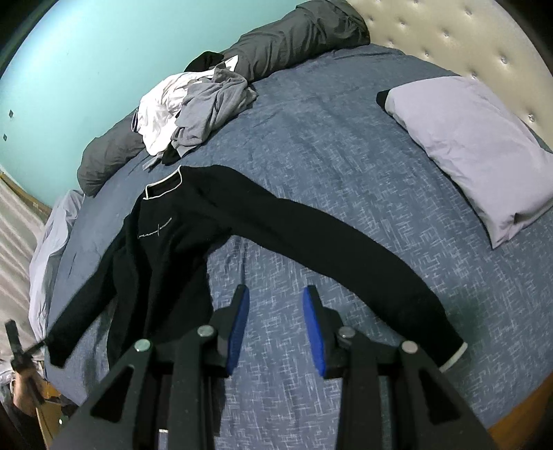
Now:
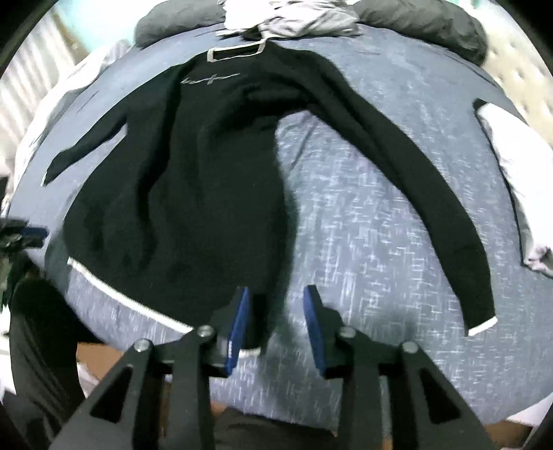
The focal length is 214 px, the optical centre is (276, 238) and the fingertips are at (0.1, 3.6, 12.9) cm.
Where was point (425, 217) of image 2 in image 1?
[361, 291]
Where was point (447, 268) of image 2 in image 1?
[398, 326]
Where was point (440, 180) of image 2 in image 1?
[366, 239]
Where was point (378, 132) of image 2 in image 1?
[295, 225]
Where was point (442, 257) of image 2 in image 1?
[389, 319]
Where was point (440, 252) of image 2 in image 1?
[385, 316]
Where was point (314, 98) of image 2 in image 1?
[235, 218]
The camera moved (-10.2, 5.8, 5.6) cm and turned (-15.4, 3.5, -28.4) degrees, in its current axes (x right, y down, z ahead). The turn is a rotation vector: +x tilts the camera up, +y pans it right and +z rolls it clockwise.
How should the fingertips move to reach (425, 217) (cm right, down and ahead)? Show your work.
Match in image 1: (361, 291)
Lens distortion: too large to triangulate
Depth by eye: about 17.9 cm
Right of the camera: about 15.3 cm
Down from the camera: about -2.1 cm
Offset = (right, down, depth) - fingertips = (15.3, -2.1, 17.9) - (0.1, 3.6, 12.9) = (15.2, -5.7, 5.0) cm
Would closing now pinch that exact spot? no
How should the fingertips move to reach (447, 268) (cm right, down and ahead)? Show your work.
Match in image 1: (398, 326)
Lens distortion: too large to triangulate
Depth by eye: about 15.7 cm
Right of the camera: about 16.7 cm
Down from the camera: about 3.0 cm
Offset = (right, down, depth) - fingertips = (16.7, 3.0, 15.7) - (0.1, 3.6, 12.9) = (16.6, -0.6, 2.8) cm
Would closing now pinch that exact spot? no
